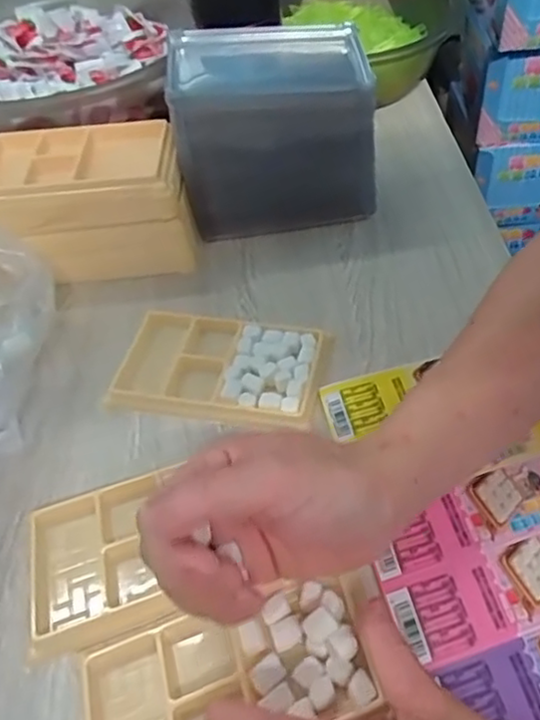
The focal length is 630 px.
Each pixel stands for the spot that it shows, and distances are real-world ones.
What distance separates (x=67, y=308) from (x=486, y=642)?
35.2 cm

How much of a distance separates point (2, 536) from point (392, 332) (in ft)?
0.852

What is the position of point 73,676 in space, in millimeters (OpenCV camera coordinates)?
(-90, 146, 345)

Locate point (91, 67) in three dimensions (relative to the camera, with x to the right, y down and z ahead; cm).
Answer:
(-18.1, -29.9, 63.0)

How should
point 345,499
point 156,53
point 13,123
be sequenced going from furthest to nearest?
1. point 156,53
2. point 13,123
3. point 345,499

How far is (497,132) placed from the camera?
720 mm

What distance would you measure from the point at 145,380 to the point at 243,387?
6.7 cm

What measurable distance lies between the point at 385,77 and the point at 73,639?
19.04 inches

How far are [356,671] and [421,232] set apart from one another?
31.0 cm

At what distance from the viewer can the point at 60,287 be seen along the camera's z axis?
0.508 metres

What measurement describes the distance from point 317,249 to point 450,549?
0.247 meters

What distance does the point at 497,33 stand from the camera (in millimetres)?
621

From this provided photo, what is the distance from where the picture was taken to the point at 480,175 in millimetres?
764

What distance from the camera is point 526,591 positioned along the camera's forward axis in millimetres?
326

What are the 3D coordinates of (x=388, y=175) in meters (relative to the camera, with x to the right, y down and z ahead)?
(0.102, -0.160, 0.525)

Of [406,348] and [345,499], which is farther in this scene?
[406,348]

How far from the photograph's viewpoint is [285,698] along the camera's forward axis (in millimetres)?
316

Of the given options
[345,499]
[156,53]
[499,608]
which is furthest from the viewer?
[156,53]

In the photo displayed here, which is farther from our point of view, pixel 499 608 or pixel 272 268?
pixel 272 268

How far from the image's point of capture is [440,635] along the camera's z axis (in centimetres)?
32.1

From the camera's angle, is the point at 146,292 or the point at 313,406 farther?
the point at 146,292

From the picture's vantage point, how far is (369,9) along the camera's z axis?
0.664m

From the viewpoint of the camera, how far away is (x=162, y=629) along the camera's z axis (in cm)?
34.4
